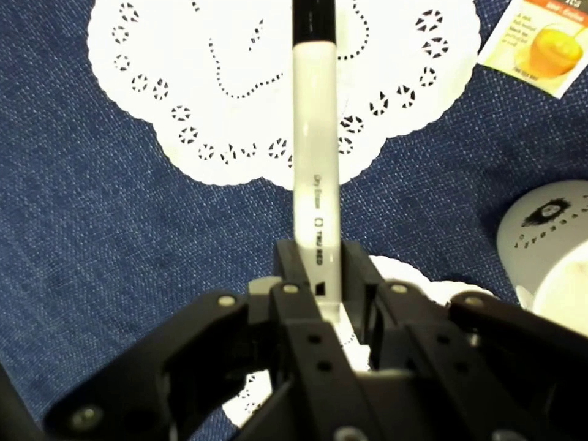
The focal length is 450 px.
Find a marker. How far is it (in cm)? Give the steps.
Pixel: (318, 204)
Edge pixels: (293, 161), (338, 160)
Apparent size = sqrt((338 - 293)^2 + (161 - 160)^2) = 45 px
True size: about 1.6 cm
Depth = focal length * true size / apparent size = 450 * 1.6 / 45 = 16.0 cm
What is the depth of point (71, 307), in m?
0.387
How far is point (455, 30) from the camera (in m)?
0.255
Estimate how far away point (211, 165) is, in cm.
31.2
